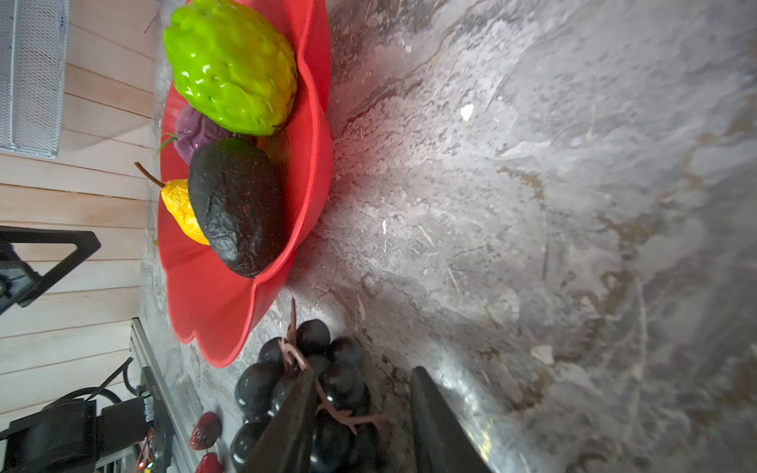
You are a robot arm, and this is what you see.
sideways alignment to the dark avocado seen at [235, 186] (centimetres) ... left: 7.2
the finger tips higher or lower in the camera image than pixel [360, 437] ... higher
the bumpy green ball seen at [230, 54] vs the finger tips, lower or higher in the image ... higher
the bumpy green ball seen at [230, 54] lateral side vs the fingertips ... left
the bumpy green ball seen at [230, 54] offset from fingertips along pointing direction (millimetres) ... 105
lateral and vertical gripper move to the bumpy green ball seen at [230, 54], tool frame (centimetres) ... left: 6.7 / up: 10.3
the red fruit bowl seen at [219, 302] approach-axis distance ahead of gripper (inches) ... 3.5
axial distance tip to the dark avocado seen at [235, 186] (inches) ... 3.6
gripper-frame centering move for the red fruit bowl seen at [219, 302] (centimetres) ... left: 9.9 / down: 4.1
